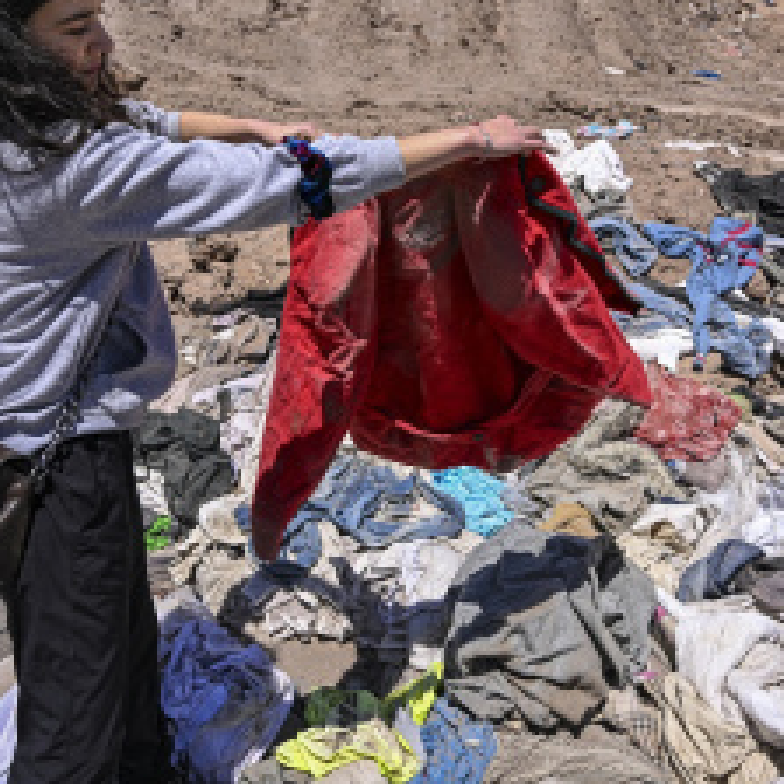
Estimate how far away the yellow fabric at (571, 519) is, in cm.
350.0
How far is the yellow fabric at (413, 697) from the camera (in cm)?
282.5
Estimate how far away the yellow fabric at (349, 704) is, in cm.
280.5
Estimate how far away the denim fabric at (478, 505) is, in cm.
372.7
